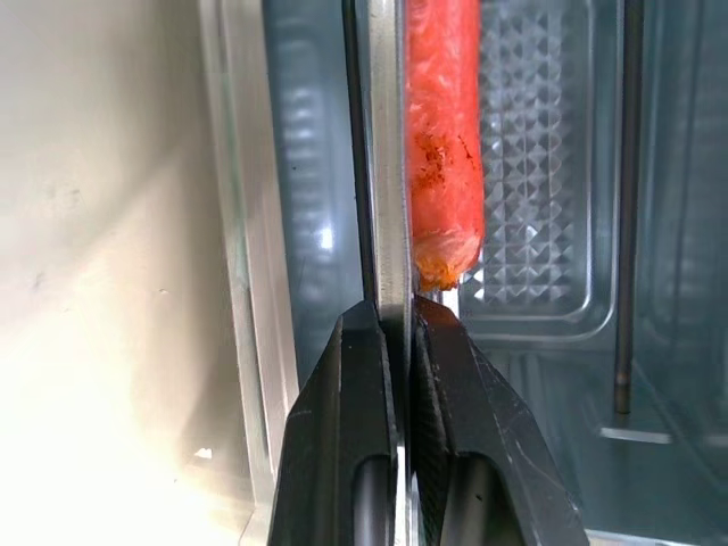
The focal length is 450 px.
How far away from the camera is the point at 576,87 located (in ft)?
0.837

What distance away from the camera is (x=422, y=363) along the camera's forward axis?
0.069m

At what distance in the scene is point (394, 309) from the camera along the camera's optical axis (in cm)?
7.6

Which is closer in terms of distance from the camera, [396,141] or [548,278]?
[396,141]

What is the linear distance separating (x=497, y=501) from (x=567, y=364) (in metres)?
0.249

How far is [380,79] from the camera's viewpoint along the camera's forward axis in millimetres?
73

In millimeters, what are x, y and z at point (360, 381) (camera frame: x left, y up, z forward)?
(0, -16, 64)

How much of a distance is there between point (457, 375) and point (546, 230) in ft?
0.768

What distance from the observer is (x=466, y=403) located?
62mm

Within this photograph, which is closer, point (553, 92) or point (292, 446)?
point (292, 446)

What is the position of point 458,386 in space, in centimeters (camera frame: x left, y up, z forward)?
(-1.5, -1.6, 6.5)

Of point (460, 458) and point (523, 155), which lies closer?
point (460, 458)

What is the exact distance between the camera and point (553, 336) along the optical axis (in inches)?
11.29

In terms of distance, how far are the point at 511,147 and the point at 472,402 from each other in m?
0.239

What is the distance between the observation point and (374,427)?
0.194 ft

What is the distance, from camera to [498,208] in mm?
278

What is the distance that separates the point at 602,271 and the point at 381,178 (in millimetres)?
247
